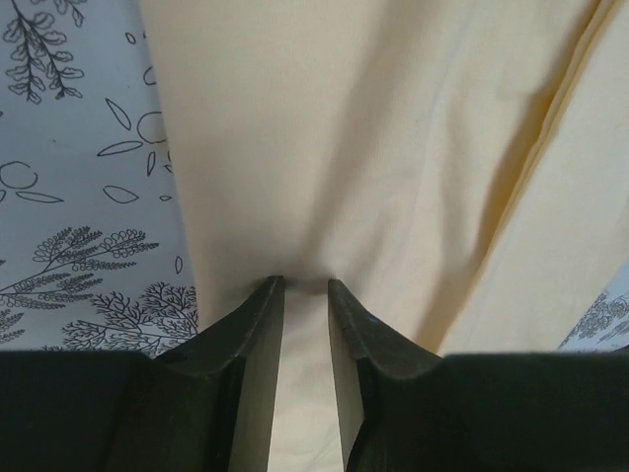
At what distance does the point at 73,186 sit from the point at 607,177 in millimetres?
212

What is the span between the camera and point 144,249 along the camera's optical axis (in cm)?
12.1

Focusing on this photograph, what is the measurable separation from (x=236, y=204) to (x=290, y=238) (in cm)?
2.5

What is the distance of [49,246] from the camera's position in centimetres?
11.0

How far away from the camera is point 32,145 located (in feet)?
0.304

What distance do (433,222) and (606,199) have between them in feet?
0.321

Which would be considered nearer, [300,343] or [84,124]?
[84,124]

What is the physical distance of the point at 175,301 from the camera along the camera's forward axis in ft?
0.455

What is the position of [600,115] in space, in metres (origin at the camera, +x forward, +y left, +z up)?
(0.151, -0.111, 0.047)

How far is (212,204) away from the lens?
0.119 m

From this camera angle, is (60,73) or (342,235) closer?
(60,73)

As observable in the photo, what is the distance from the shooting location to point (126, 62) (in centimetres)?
8.9

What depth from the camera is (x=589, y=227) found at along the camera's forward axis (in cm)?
19.8

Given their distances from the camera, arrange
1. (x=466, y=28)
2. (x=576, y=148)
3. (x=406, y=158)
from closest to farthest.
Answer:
(x=466, y=28), (x=406, y=158), (x=576, y=148)

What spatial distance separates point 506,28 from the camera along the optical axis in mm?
116

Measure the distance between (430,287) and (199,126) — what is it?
13.0 centimetres

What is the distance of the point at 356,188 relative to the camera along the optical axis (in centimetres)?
13.2

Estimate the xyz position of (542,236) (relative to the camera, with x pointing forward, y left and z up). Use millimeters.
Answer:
(189, -111, 0)

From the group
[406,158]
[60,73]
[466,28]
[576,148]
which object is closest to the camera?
[60,73]

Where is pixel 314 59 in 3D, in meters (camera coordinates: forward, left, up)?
(0.103, 0.000, 0.047)

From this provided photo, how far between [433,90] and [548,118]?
0.054m

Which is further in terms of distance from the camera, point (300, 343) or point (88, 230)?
point (300, 343)

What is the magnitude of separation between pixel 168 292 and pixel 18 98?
7.3 centimetres
